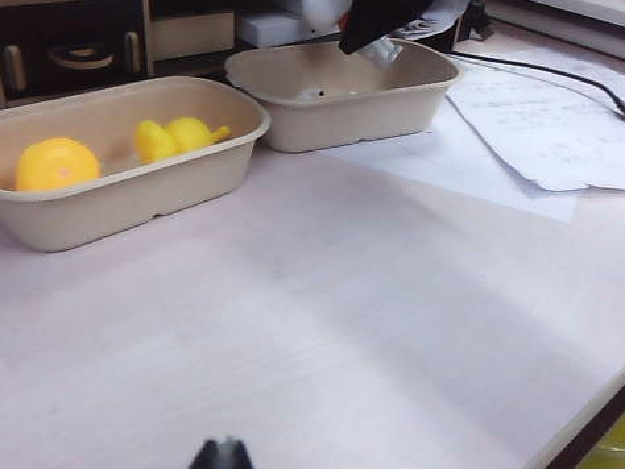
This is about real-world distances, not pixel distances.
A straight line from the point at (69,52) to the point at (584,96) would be 0.465 m long.
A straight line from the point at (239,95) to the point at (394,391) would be 0.234 m long.
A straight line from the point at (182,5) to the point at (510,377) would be 0.358 m long.
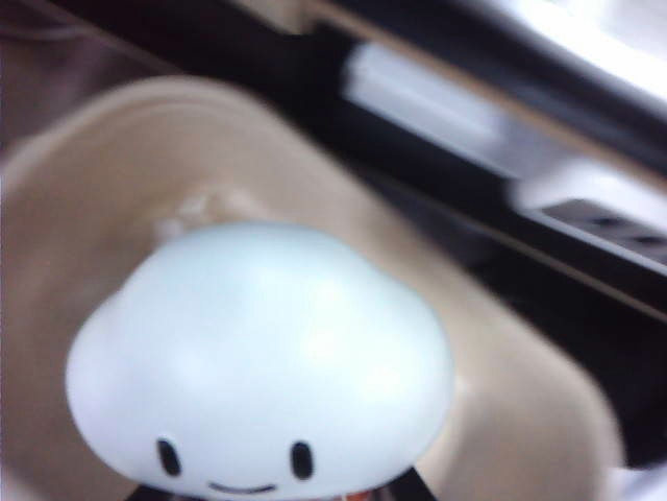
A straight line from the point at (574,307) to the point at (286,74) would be 0.126 m long.
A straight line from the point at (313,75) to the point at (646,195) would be 0.093 m long.
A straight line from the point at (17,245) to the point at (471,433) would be 0.159 m long.
